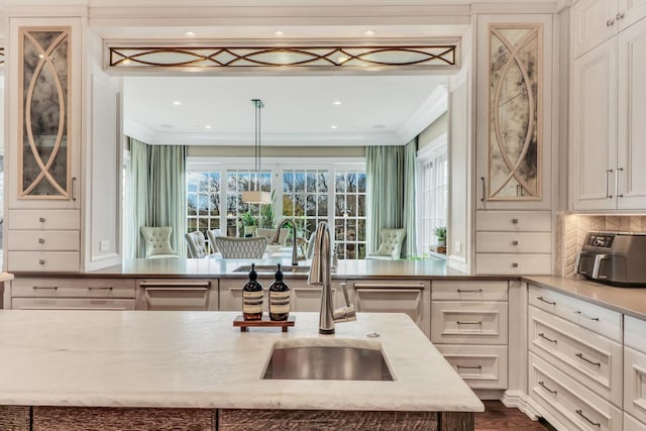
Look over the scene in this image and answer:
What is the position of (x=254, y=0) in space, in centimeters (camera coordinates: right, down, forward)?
(-45, -141, 269)

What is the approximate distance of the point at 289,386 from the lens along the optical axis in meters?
0.95

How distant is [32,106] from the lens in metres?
2.76

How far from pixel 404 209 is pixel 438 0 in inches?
175

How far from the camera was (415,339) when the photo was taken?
1.33 m

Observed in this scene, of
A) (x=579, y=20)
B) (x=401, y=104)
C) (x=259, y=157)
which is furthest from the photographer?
(x=259, y=157)

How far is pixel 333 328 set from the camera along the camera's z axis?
1.37 metres

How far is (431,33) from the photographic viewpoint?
288cm

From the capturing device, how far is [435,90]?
4.35 m

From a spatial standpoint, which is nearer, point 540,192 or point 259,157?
point 540,192

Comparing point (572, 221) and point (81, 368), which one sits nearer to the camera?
point (81, 368)

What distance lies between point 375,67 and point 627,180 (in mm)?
1674

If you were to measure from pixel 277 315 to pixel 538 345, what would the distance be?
181 cm

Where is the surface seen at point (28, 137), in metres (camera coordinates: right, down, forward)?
(-1.98, -0.52, 2.76)

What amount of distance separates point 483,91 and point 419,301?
56.5 inches

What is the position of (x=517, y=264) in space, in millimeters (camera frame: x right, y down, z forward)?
(1271, 324, 2688)

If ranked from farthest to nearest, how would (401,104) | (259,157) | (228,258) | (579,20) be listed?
(259,157)
(401,104)
(228,258)
(579,20)

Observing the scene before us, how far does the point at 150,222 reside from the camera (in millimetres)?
6938

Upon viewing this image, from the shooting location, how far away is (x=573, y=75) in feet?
8.29

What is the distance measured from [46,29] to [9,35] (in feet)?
0.86

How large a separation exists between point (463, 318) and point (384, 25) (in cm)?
199

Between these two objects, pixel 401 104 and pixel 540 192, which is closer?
pixel 540 192

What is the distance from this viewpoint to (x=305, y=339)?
1.30 meters
